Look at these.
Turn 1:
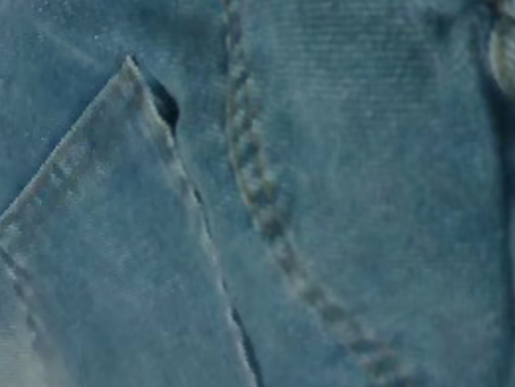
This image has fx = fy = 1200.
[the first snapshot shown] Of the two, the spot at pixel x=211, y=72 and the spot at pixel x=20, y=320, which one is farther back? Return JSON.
{"value": "spot at pixel x=20, y=320"}
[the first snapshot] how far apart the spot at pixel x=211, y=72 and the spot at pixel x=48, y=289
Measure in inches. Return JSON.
{"value_in": 4}
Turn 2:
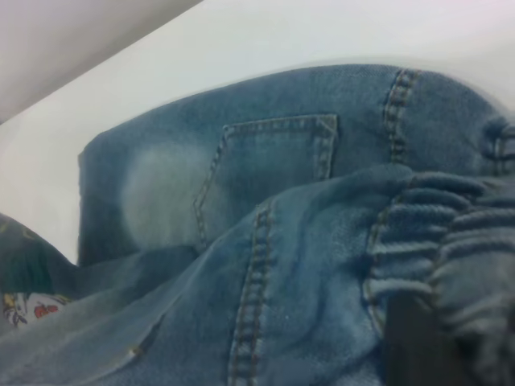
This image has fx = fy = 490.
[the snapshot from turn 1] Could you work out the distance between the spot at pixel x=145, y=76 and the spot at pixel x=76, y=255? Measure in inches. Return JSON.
{"value_in": 3}
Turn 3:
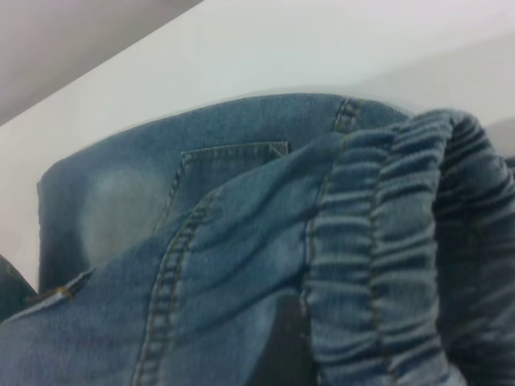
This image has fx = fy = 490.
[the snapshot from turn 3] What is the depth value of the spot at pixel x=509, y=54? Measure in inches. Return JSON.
{"value_in": 9}
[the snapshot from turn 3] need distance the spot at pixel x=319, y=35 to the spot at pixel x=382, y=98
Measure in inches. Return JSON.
{"value_in": 3}
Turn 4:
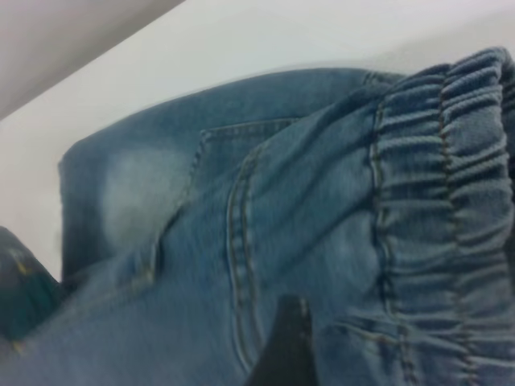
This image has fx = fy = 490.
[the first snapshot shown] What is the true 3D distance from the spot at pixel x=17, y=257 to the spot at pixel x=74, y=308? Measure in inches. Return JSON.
{"value_in": 1}
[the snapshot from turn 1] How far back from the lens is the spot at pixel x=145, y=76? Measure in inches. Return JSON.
{"value_in": 8}
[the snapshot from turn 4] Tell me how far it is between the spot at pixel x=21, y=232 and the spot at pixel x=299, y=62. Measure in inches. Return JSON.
{"value_in": 19}
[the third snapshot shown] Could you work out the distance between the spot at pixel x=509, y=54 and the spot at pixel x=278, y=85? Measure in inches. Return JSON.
{"value_in": 6}
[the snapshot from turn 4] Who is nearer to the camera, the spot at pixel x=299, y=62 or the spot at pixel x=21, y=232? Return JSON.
{"value": "spot at pixel x=299, y=62"}
